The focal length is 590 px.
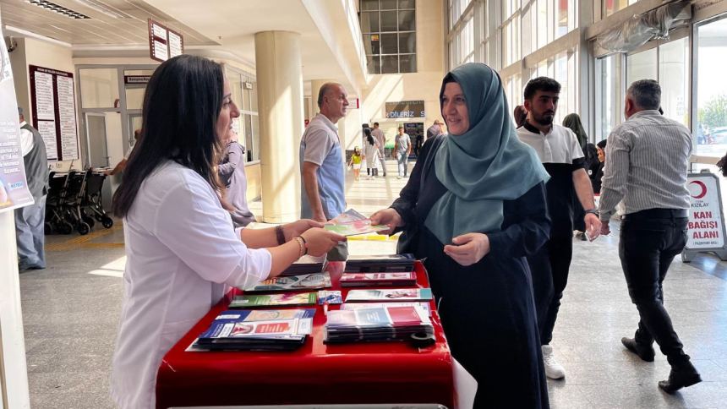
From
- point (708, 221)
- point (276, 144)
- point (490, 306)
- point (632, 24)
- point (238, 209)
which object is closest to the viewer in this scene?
point (490, 306)

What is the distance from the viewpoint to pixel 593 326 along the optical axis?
4.20m

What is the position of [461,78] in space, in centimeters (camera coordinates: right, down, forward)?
(36, -47, 216)

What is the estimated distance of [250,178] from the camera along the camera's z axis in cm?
1365

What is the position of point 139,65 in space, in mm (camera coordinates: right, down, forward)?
(-4807, -2990, 12602)

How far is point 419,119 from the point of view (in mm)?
28906

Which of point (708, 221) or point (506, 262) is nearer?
point (506, 262)

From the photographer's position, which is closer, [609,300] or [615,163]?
[615,163]

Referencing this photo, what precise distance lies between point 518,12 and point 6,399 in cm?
1558

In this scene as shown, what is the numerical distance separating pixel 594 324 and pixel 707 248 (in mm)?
2748

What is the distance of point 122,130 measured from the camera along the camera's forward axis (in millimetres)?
13031

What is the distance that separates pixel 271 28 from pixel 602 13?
5.43m

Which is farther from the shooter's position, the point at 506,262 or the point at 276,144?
the point at 276,144

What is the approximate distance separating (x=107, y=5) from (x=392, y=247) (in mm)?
5796

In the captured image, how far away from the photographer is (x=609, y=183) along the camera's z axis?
336cm

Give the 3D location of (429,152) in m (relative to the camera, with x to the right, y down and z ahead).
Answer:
(0.27, -0.21, 2.41)

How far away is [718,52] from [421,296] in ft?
23.4

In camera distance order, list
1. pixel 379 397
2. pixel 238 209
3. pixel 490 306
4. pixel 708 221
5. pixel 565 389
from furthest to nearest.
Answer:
pixel 708 221 → pixel 238 209 → pixel 565 389 → pixel 490 306 → pixel 379 397

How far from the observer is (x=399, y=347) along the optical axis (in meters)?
1.38

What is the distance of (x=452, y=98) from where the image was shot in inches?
86.9

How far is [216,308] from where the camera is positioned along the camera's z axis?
1.74m

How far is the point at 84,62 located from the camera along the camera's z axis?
12344 mm

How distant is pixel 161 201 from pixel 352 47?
50.7ft
